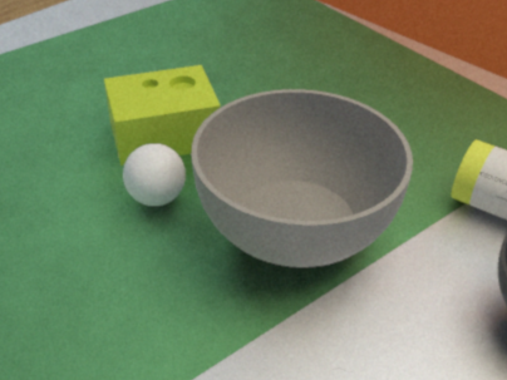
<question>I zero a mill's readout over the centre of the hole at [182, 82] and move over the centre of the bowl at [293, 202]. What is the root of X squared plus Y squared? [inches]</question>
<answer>Around 6.3 inches.</answer>
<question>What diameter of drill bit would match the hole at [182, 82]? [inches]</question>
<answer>Around 0.9 inches.</answer>
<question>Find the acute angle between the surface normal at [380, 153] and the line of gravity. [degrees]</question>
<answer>Around 78°.</answer>
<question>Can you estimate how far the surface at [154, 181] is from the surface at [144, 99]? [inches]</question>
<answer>Around 3.7 inches.</answer>
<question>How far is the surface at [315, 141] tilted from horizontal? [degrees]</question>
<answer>Around 65°.</answer>
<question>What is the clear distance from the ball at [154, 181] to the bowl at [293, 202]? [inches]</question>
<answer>Around 0.8 inches.</answer>
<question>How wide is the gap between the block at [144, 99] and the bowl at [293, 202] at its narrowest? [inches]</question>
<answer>Around 1.6 inches.</answer>
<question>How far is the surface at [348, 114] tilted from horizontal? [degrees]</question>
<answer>Around 87°.</answer>
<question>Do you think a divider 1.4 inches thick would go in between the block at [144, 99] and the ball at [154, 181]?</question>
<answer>No.</answer>
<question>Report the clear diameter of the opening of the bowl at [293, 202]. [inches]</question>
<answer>Around 5.6 inches.</answer>
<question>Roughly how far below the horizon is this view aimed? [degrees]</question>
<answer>Around 41°.</answer>
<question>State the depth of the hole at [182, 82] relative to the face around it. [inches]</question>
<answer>Around 0.3 inches.</answer>
